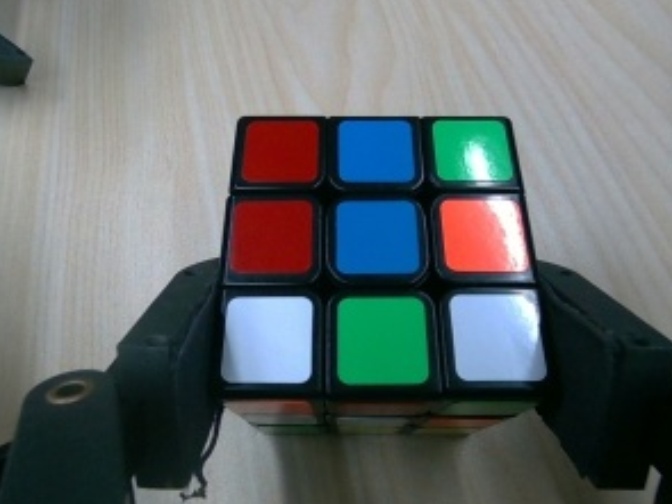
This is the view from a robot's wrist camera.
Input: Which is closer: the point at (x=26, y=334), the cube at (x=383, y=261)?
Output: The cube at (x=383, y=261).
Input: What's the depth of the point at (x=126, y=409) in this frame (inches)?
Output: 2.5 inches.
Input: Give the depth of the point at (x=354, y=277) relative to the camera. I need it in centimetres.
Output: 7.5 centimetres.
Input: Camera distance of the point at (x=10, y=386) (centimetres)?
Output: 13.6 centimetres.
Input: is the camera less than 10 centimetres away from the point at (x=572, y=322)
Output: Yes.
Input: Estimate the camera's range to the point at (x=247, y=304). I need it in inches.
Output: 2.9 inches.
